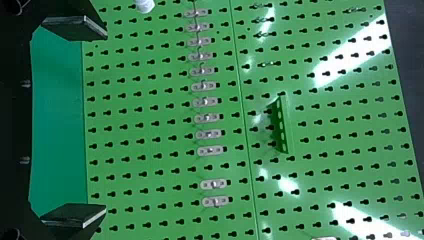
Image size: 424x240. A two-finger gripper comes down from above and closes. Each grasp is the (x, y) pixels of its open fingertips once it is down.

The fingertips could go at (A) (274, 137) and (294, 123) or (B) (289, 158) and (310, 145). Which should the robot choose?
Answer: A

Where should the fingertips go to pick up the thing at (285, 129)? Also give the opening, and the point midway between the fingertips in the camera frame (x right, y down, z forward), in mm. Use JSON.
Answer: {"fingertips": [[272, 124], [295, 126]], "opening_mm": 68, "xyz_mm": [201, 11, 612]}

